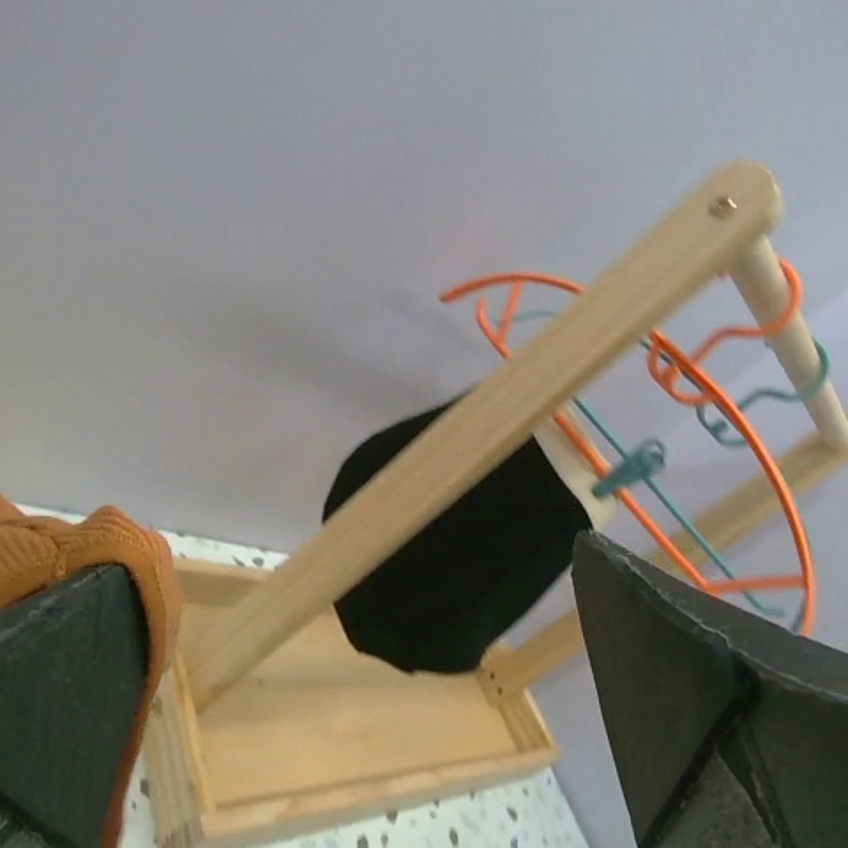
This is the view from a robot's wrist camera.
How far to the left or right of where the gripper is pointing is the small clip at pixel (628, 469)? (Unit: millimetres) A rough figure will do. Leave out the unit. Use signs: + is right. 165
Tell me the distance from the viewpoint to the small clip at pixel (628, 469). (Unit: millimetres) A rough figure will do. Leave out the unit. 486
